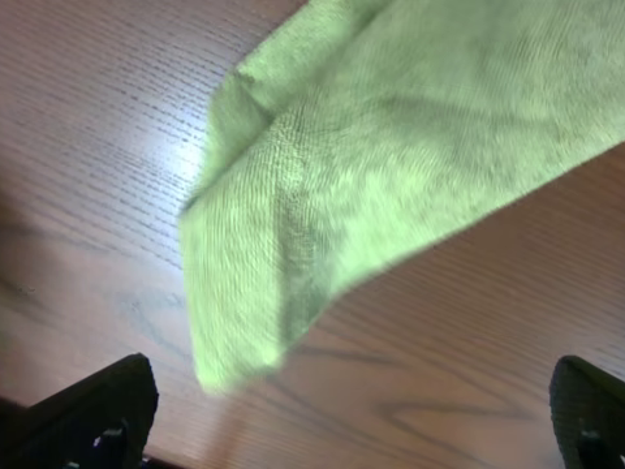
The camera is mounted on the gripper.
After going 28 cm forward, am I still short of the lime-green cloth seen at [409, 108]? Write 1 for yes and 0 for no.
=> 0
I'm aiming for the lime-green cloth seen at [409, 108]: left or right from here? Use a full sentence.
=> The lime-green cloth seen at [409, 108] lies to the gripper's right.
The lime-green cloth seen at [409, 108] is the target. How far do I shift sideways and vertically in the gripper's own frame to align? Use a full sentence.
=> To center the lime-green cloth seen at [409, 108] on the tool axis, the gripper moves 2.7 cm right and 4.4 cm up.
